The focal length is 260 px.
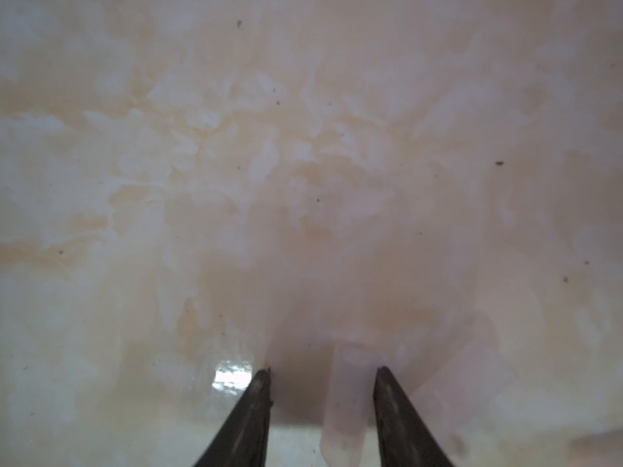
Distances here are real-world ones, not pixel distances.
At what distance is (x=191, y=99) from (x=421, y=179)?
83 millimetres

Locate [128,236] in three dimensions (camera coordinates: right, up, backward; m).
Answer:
(-0.065, -0.001, -0.096)

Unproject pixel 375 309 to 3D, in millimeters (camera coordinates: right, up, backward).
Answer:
(24, -26, -94)

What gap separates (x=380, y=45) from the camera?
0.086 metres

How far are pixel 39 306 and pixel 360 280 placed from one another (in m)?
0.118

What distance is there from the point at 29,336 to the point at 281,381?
96 mm

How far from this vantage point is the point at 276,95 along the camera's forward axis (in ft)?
0.294

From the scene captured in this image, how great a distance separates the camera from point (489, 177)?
88 millimetres

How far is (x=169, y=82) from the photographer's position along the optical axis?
91mm

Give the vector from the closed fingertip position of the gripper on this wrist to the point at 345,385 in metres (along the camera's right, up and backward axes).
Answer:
(0.010, -0.002, -0.003)

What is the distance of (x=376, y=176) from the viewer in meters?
0.090

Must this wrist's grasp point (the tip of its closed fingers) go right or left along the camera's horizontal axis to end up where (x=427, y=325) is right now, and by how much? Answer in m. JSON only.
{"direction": "right", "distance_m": 0.040}

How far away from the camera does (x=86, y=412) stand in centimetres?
10.3

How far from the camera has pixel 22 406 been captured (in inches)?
4.11

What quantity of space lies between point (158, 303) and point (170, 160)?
4.9 cm

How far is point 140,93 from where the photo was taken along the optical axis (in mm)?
92

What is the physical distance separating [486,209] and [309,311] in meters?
0.071

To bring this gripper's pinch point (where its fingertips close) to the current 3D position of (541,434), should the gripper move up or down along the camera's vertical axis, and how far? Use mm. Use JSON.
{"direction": "down", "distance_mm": 21}

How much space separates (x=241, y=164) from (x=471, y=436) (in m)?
0.128

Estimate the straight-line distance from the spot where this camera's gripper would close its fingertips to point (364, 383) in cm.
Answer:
1.8

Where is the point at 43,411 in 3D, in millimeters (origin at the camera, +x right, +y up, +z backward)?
(-103, -64, -104)

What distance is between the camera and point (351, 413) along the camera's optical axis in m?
0.098
